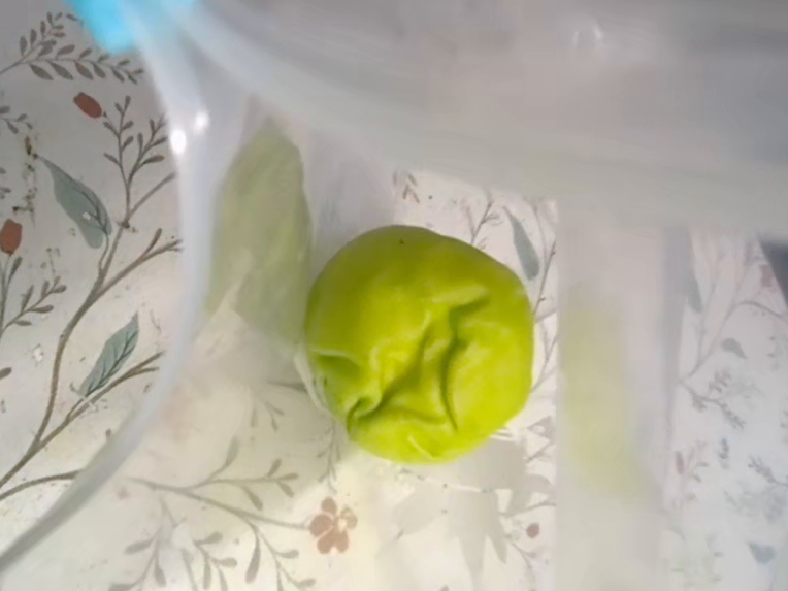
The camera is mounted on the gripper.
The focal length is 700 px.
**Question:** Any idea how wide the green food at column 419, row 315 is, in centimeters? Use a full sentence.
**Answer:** Edge to edge, the green food at column 419, row 315 spans 6.7 cm.

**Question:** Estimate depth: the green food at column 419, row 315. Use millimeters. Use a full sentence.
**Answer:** In camera coordinates, the green food at column 419, row 315 has a depth of 197 mm.

